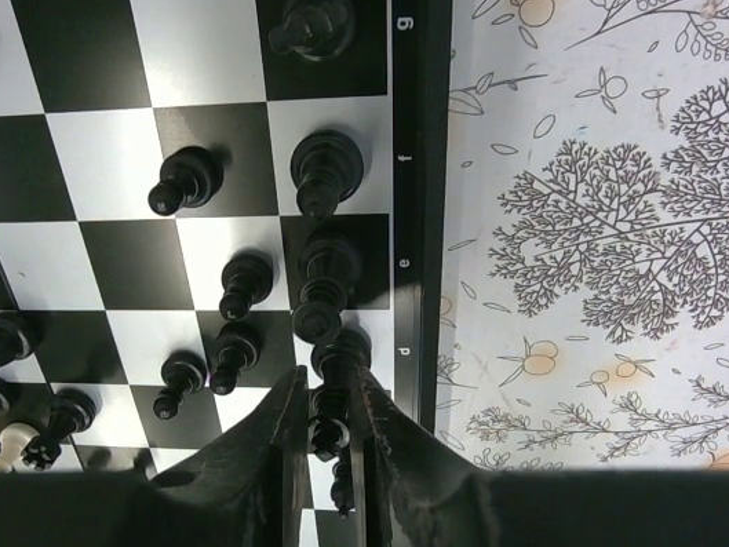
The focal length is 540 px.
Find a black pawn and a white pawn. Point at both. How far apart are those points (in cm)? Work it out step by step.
Black pawn: at (248, 274), depth ≈ 16.0 cm
White pawn: at (15, 436), depth ≈ 20.9 cm
Gap across the image ≈ 11.5 cm
Depth gap = 20.9 - 16.0 = 4.9 cm
Distance = √(gap across the image² + depth gap²) = √(11.5² + 4.9²) = 12.5 cm
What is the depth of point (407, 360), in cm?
17.8
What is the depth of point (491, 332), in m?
0.189
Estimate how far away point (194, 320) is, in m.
0.178
